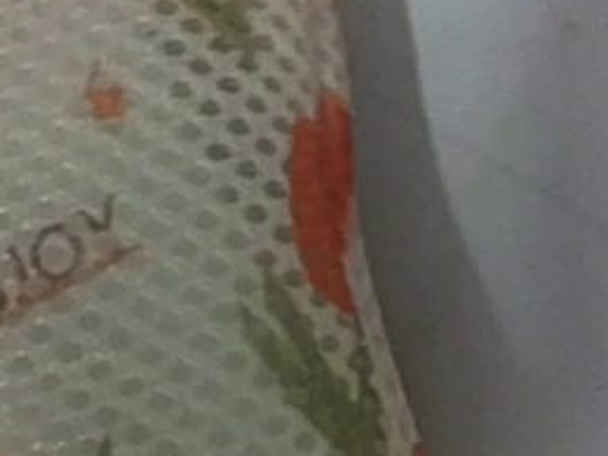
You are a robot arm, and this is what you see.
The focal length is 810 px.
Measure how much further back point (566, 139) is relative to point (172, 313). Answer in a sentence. My estimate is 40 millimeters.
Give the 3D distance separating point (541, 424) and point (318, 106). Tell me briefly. Close to 61 millimeters.
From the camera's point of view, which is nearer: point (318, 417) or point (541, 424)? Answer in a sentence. Point (318, 417) is closest.
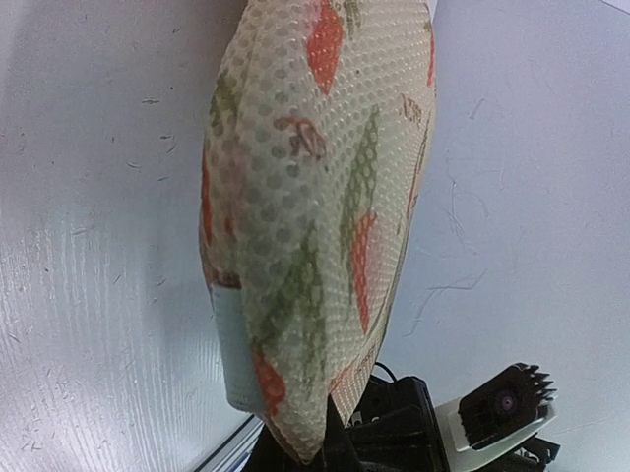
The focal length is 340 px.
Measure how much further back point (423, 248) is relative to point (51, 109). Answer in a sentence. My estimate is 522 millimeters.
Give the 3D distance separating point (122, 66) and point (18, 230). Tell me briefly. Close to 65 millimeters.
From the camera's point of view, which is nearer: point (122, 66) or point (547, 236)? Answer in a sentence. Point (122, 66) is closest.
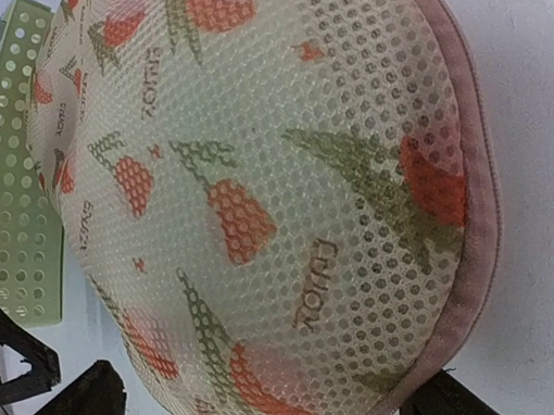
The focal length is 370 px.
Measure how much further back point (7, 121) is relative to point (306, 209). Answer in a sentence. My estimate is 164 millimeters.
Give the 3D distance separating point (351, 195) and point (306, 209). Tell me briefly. Close to 11 millimeters.
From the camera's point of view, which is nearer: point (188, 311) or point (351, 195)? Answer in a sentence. Point (351, 195) is closest.
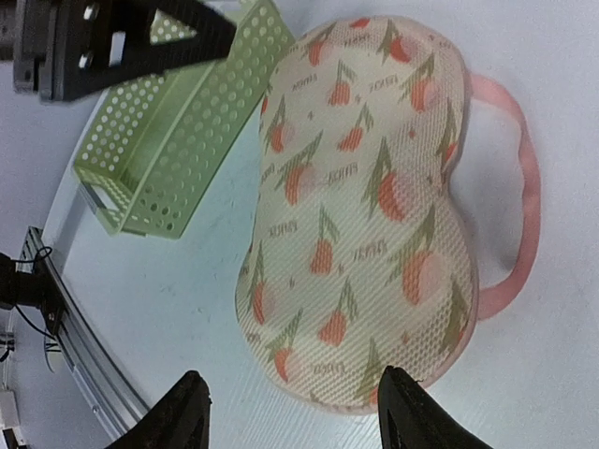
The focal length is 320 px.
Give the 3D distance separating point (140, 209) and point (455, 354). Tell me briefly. Close to 278 millimeters.
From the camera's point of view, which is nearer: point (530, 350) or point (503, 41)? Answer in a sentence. Point (530, 350) is closest.
